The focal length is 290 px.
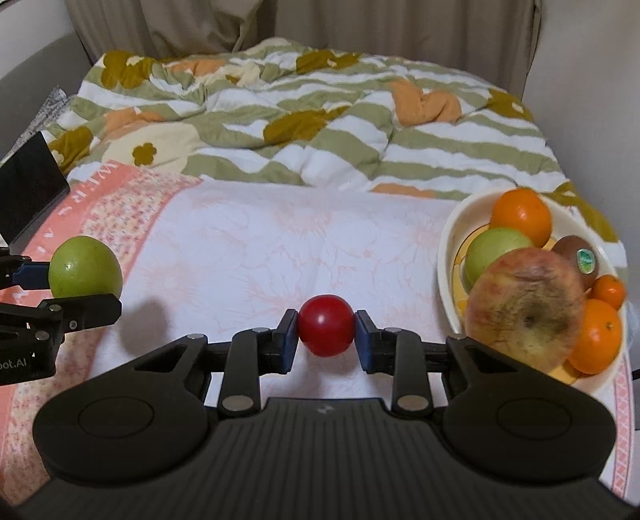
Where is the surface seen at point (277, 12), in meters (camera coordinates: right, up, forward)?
(-0.194, 0.977, 0.956)

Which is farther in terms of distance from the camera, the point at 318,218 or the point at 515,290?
the point at 318,218

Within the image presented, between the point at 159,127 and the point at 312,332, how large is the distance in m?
0.731

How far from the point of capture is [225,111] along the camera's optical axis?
0.710m

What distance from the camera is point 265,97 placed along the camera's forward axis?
77.0 centimetres

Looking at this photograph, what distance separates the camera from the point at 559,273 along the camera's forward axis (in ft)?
0.366

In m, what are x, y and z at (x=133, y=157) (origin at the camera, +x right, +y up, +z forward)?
(-0.464, 0.214, 0.595)

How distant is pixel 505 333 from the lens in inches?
4.77

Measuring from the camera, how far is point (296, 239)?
0.249 m

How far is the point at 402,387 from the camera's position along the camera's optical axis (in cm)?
6.4

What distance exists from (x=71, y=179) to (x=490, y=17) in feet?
5.355

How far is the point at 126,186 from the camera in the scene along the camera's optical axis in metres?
0.316

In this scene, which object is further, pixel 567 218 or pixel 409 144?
pixel 409 144

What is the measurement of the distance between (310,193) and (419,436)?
10.72 inches

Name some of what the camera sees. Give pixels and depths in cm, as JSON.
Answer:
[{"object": "crowded fruit bowl", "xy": [446, 260], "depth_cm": 19.6}, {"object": "red tomato", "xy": [326, 330], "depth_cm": 13.0}]

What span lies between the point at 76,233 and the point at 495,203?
17.21 inches

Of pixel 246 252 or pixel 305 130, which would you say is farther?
pixel 305 130

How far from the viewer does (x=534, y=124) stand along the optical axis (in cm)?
76.6
